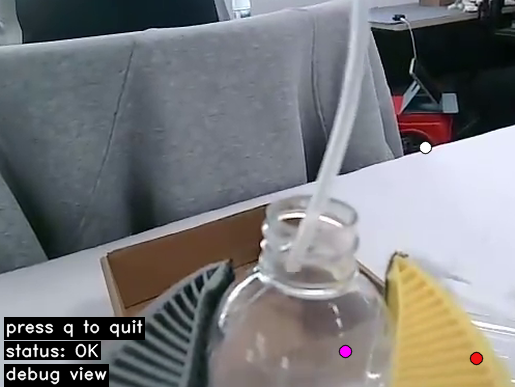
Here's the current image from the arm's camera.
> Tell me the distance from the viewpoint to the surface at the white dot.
1.703m
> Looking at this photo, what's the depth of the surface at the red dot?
0.087m
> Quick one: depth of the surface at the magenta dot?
0.101m
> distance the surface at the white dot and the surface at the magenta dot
1.723m
